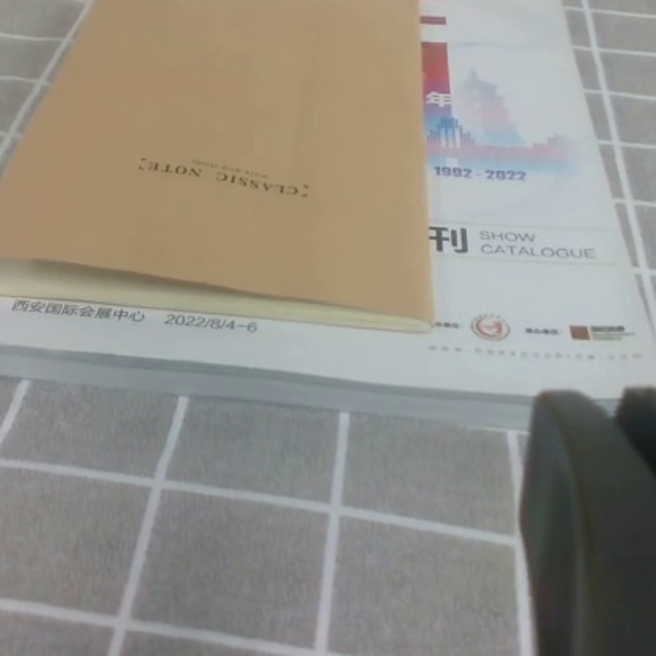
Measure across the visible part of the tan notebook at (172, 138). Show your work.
Physical size ≈ 14.1 cm
Edge pixels: (29, 126), (423, 160)
Apparent size = √((423 − 29)² + (160 − 126)²) = 395 px
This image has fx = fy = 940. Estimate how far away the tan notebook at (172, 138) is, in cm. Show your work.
Distance from the camera = focal length × physical size / apparent size = 940 × 14.1 / 395 = 33.6 cm
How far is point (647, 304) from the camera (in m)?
0.311
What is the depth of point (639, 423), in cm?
10.6
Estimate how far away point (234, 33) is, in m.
0.394
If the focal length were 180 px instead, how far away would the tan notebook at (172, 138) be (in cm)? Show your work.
Distance from the camera = focal length × physical size / apparent size = 180 × 14.1 / 395 = 6.4 cm
